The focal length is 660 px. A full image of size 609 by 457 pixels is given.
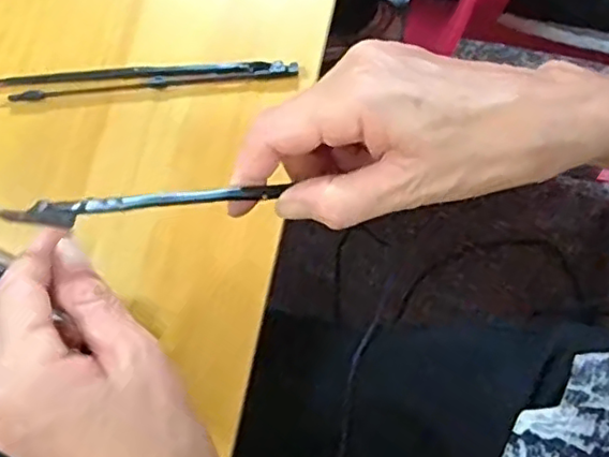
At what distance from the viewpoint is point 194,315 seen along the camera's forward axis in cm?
37.8

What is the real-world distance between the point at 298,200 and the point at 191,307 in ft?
0.448

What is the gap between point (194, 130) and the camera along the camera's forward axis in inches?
15.70

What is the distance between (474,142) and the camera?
0.787 ft

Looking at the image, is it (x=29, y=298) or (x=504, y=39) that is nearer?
(x=29, y=298)

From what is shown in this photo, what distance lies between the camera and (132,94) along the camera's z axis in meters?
0.402

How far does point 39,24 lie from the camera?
16.63 inches

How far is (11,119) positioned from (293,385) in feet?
0.862

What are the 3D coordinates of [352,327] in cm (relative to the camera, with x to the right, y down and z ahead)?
(3.7, 7.6, 50.3)

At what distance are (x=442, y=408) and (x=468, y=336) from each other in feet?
0.188

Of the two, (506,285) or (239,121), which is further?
(506,285)

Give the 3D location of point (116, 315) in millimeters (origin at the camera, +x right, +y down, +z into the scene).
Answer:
(-74, 34, 262)

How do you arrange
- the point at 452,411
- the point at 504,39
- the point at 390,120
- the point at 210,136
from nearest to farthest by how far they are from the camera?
the point at 390,120
the point at 210,136
the point at 452,411
the point at 504,39

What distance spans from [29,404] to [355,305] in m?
0.306

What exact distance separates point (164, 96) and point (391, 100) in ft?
0.667

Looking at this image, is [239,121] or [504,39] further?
[504,39]

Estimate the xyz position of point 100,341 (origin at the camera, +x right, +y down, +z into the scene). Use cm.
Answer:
(-7.8, 4.3, 25.4)

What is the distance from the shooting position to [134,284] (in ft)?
1.221

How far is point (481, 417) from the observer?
492 millimetres

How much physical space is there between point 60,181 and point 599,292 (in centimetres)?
38.3

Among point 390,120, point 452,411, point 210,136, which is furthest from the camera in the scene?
point 452,411

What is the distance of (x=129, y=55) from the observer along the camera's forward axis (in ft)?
1.383

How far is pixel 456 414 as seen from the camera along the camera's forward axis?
1.618 ft
